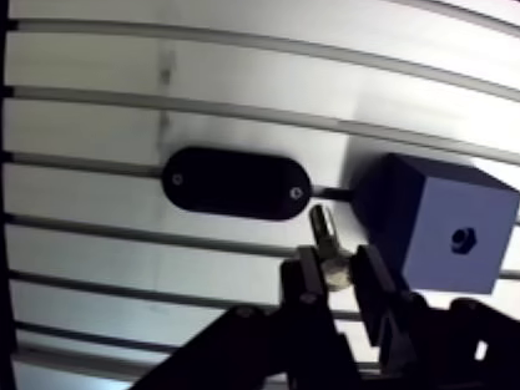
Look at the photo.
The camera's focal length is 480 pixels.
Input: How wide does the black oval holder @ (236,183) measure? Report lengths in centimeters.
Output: 4.5 centimeters.
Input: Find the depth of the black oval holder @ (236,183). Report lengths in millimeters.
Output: 326 millimeters.
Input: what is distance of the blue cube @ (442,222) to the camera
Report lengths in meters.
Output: 0.278 meters.
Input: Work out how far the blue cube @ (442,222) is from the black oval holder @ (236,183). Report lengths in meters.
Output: 0.139 meters.
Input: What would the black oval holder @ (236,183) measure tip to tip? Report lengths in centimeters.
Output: 10.6 centimeters.
